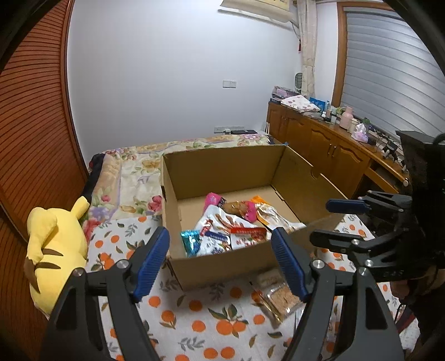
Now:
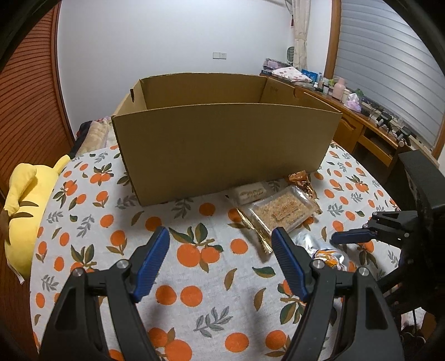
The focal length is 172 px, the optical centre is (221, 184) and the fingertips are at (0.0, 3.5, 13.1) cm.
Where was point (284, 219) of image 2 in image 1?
[292, 301]
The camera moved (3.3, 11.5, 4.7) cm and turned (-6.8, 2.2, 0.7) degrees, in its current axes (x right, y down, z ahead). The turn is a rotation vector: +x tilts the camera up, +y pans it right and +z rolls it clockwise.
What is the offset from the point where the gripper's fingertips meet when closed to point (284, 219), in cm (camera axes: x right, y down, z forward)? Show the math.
Match in image 1: (292, 301)
Lens distortion: too large to triangulate
Estimated depth ≈ 18.0 cm
Right of the camera ≈ 7.1 cm
Down from the camera ≈ 4.0 cm
From the fingertips = (right, down, depth) - fingertips = (7.1, 4.0, 18.0) - (0.0, 3.5, 13.1) = (7.1, 0.5, 4.9) cm
Is that point where the fingertips would close? no
